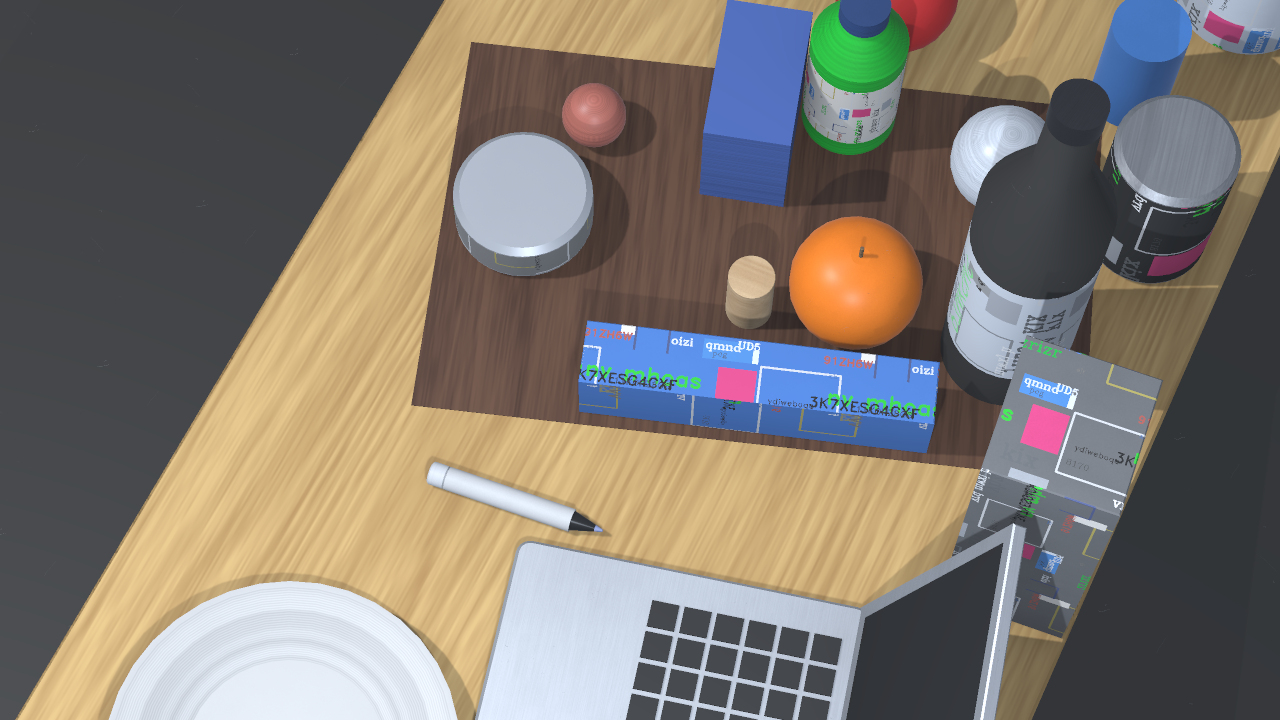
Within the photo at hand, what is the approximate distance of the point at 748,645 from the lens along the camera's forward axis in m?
1.559

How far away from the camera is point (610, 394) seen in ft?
5.246

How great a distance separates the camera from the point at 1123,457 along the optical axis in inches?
55.26

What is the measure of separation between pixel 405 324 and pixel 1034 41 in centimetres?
44.1

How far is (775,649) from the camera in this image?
155.9cm

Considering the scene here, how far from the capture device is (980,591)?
141.4 cm

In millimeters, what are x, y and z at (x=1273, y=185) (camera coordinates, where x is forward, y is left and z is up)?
(2754, -640, 176)

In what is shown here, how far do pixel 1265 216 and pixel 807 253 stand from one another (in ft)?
4.115

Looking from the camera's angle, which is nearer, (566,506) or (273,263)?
(566,506)

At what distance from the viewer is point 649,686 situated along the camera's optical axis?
1548 millimetres

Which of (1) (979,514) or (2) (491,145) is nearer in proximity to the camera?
(1) (979,514)

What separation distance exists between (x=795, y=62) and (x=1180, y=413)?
1.128 metres

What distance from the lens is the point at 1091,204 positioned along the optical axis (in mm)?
1441

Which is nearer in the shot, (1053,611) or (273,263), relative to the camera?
(1053,611)

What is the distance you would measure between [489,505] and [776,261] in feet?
0.771

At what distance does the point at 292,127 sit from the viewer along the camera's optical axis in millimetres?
2772

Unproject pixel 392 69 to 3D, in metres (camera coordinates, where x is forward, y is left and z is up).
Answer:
(2.800, 0.254, 0.298)

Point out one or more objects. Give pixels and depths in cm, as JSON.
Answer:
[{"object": "box", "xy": [758, 386], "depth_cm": 158.7}, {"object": "cylinder", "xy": [750, 292], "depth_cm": 161.3}]
